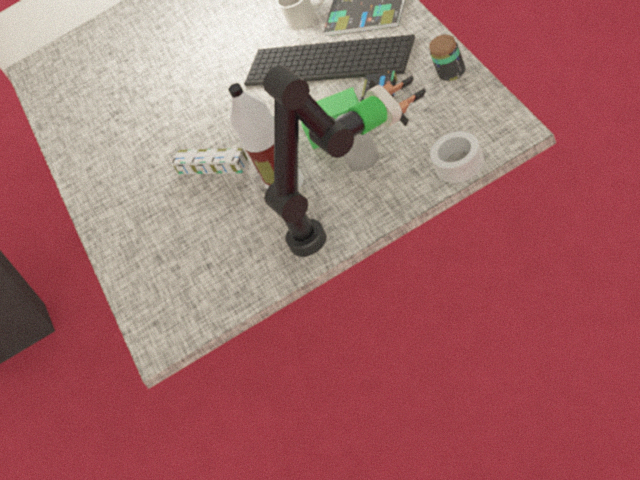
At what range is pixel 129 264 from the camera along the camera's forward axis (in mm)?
2900

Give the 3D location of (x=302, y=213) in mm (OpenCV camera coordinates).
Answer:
(-37, -56, 2641)

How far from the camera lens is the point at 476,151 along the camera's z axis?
2.68m

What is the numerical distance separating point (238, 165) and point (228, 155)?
0.125 ft

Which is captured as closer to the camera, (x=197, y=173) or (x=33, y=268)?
(x=197, y=173)

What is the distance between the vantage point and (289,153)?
255.5 cm

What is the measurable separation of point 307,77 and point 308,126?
586 millimetres

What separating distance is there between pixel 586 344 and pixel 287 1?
117.2 cm

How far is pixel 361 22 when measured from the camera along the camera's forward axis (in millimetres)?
3164

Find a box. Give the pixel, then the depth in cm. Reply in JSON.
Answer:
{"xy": [210, 161], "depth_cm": 297.4}

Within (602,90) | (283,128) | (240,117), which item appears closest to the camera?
(283,128)

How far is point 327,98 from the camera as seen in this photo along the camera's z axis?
2.92 metres

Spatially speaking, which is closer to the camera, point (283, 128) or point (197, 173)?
point (283, 128)

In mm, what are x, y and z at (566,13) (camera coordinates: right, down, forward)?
(772, -709, 3908)

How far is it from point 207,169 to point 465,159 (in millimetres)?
665

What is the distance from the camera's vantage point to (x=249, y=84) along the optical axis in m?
3.17

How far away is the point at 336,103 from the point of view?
2896 mm

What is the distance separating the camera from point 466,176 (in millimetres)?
2694
